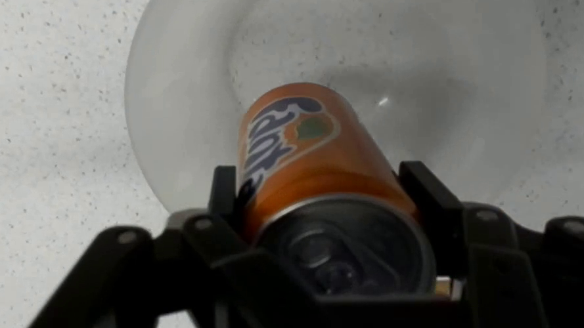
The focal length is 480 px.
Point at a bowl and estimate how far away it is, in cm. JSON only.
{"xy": [180, 59], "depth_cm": 24.2}
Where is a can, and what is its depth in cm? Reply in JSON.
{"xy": [311, 151], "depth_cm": 14.8}
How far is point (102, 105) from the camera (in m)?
0.335
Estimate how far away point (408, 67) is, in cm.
31.0
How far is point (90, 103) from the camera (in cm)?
33.5
